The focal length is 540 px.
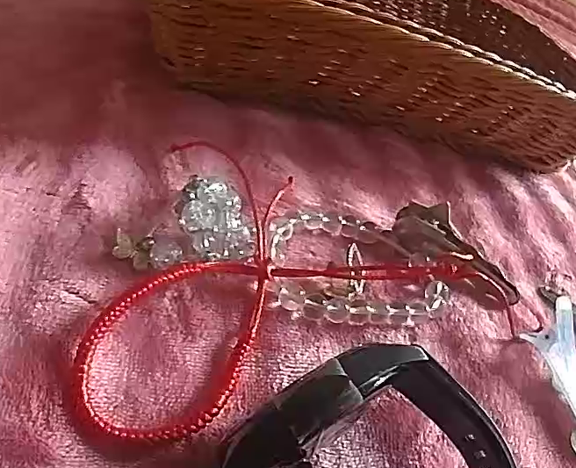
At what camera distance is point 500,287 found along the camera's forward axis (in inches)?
7.73

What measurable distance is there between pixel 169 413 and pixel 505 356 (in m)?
0.117

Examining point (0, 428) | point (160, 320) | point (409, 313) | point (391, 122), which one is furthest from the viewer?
point (391, 122)

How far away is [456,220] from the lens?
9.12 inches

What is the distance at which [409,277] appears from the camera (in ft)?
0.618

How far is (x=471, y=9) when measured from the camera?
0.383 metres

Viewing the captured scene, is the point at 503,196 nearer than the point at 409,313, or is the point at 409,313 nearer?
the point at 409,313

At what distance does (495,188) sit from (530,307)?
3.30 inches

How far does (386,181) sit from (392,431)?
0.403 feet

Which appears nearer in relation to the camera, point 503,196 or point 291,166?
point 291,166

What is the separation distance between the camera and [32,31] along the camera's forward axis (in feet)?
0.843

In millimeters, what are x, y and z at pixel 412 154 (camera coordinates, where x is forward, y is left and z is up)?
(260, -60, 40)

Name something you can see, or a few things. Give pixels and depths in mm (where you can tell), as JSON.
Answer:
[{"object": "black watch", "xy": [393, 439], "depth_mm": 137}, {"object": "clear bead bracelet", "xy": [358, 278]}, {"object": "wicker basket", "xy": [342, 34], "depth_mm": 208}, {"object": "red cord bracelet", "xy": [159, 352]}]

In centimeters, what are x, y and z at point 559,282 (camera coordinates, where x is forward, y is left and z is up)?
(22.7, -12.5, -1.7)

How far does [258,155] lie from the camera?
0.215 m

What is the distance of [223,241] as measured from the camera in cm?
16.5

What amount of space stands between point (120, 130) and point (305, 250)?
0.286 ft

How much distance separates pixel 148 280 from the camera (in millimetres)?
146
